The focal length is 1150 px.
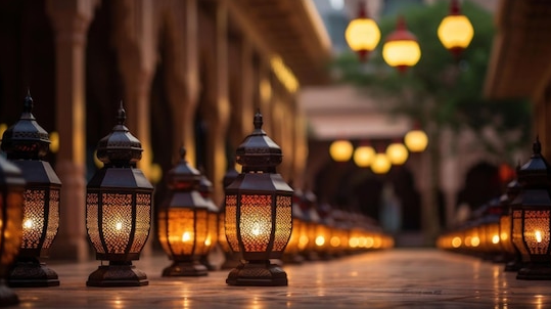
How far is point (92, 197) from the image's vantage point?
28.0 ft

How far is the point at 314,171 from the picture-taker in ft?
178

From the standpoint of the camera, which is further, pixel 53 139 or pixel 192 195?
pixel 53 139

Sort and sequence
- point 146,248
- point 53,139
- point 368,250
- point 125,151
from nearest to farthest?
point 125,151
point 146,248
point 53,139
point 368,250

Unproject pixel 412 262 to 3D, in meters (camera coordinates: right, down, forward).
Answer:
(2.42, 1.91, 20.30)

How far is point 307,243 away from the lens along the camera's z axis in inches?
692

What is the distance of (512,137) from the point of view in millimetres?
48002

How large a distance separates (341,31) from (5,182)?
2662 inches

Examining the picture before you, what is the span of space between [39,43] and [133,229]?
18202 millimetres

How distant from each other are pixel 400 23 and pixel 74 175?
7.24 meters

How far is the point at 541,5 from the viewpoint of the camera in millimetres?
23162

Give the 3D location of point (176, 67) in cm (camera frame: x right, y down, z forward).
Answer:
(-202, -178, 2336)

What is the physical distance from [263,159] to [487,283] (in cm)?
210

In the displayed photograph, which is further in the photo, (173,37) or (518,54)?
(518,54)

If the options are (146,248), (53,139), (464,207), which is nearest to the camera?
(146,248)

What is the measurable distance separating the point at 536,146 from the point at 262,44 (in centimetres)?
2534

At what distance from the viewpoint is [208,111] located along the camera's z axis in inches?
1107

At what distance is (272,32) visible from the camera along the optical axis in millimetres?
34586

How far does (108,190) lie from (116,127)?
0.59 m

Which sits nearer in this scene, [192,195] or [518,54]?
[192,195]

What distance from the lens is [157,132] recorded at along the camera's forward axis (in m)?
33.6

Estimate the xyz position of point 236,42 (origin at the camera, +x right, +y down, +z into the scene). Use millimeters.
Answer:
(-1084, -3124, 32039)

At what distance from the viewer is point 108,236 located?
8.51 m
